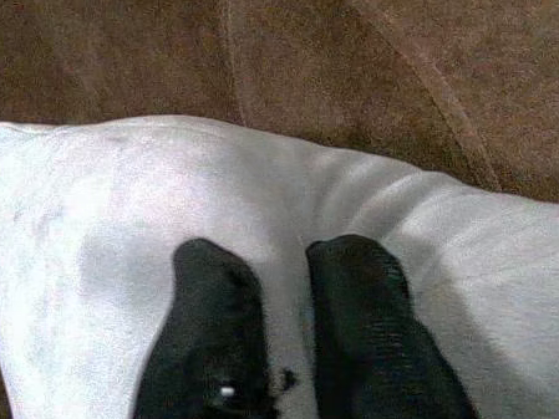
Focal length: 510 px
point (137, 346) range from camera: 10.7 cm.
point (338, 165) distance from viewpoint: 14.4 cm.
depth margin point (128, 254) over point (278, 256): 2.5 cm.
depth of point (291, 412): 6.8 cm.
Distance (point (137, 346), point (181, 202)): 3.3 cm.
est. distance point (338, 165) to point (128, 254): 6.3 cm.
